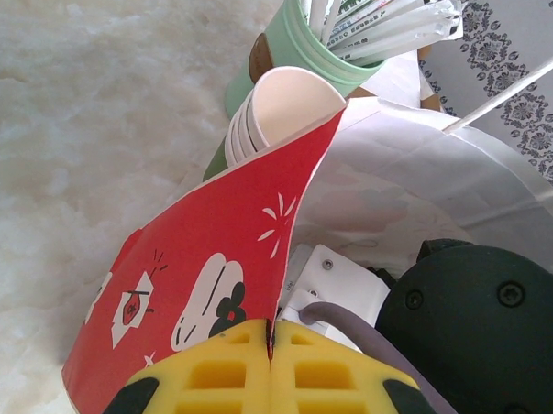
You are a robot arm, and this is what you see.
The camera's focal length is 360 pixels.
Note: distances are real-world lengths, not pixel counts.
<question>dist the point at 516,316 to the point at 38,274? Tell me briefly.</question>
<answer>Around 12.4 inches, point to point.</answer>
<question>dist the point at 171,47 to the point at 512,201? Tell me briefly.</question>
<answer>Around 14.7 inches, point to point.</answer>
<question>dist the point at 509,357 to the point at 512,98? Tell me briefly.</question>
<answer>Around 27.0 inches, point to point.</answer>
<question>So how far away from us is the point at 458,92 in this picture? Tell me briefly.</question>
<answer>Depth: 27.0 inches.</answer>
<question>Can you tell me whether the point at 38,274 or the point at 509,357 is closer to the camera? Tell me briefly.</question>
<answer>Pretty sure it's the point at 509,357.</answer>
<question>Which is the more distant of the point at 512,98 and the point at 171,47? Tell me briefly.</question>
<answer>The point at 512,98, I'd say.</answer>
